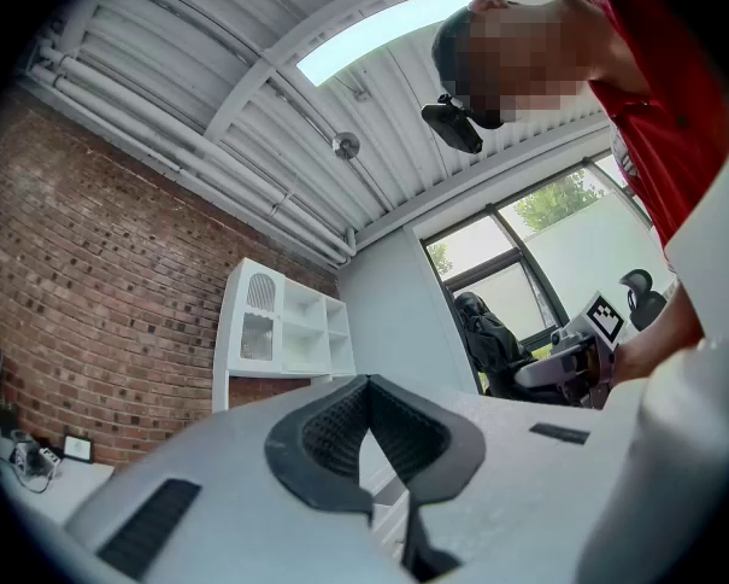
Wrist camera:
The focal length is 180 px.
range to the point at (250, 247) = 1448 millimeters
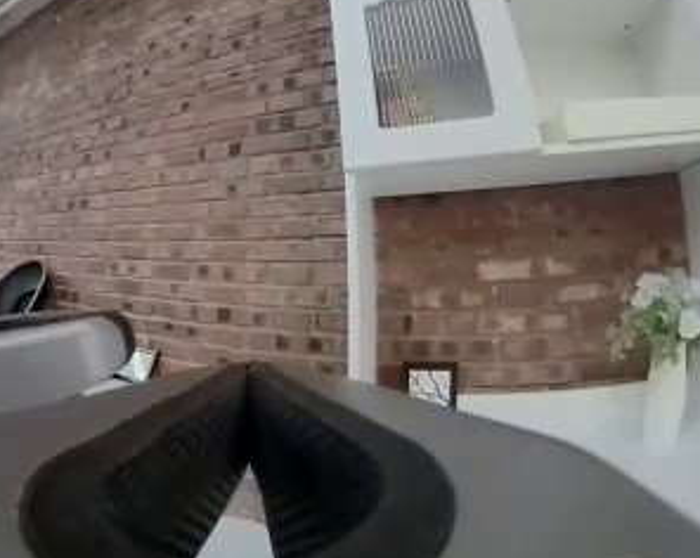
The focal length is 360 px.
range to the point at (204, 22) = 945 millimeters
